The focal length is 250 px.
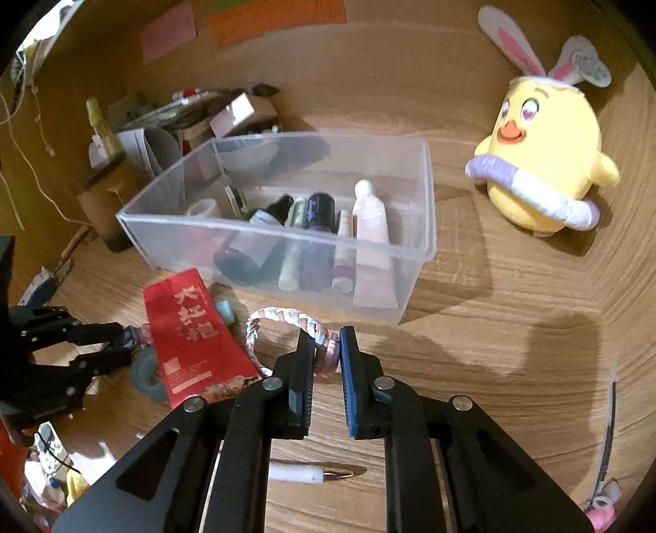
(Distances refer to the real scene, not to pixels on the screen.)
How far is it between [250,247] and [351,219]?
0.362 ft

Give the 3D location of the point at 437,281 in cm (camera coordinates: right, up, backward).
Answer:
(9.2, -0.7, -19.0)

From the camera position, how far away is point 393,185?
24.9cm

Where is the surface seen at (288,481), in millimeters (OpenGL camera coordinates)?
(-19, -112, -101)

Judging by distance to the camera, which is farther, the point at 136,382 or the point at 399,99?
the point at 399,99

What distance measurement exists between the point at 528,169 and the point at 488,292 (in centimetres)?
11.8

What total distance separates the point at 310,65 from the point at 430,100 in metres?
0.169

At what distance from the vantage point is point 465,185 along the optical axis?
28.1 cm

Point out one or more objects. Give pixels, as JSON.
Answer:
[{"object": "yellow plush chick", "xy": [540, 163]}, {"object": "clear plastic bin", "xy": [426, 213]}, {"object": "pink-and-white braided bracelet", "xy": [283, 317]}]

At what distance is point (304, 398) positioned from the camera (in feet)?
0.235

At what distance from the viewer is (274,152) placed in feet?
0.854

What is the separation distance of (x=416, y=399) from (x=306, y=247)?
0.297 ft

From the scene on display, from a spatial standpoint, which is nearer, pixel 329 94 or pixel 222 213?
pixel 222 213

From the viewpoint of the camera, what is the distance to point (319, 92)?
292 mm

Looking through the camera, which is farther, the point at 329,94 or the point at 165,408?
the point at 329,94

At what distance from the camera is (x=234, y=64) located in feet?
0.891

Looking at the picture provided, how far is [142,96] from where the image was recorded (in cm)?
32.1

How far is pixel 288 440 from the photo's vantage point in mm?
124
